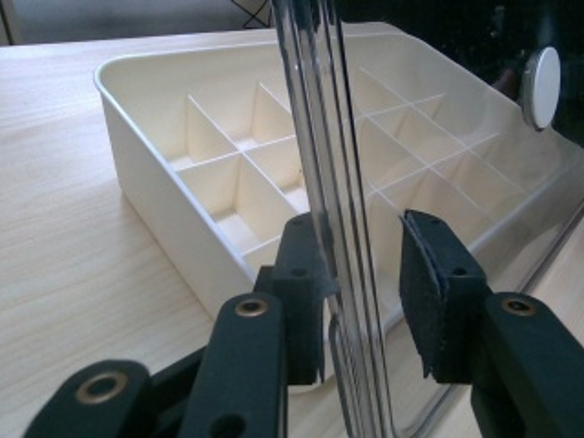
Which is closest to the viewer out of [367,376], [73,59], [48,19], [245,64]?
[367,376]

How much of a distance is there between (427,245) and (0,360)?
0.635 feet

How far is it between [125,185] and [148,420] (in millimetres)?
206

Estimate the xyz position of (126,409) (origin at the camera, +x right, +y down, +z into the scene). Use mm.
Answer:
(-21, 25, 52)

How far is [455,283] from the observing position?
73 mm

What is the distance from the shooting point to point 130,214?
25.1 cm

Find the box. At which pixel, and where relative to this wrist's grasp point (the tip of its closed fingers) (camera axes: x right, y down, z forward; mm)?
(112, 77), offset (-114, -83, 107)

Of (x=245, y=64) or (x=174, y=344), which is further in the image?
(x=245, y=64)

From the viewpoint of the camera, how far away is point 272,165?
264 mm

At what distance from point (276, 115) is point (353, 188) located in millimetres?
224

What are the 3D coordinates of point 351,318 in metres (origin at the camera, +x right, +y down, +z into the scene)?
(0.013, 0.022, 0.086)

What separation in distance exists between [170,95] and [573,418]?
0.257 metres

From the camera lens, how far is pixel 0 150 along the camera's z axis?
0.862 ft

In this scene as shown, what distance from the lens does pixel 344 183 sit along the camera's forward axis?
0.246 feet

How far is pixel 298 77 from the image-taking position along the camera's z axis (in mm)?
69

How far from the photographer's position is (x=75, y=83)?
324 millimetres

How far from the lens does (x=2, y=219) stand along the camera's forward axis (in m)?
0.230

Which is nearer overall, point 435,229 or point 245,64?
point 435,229
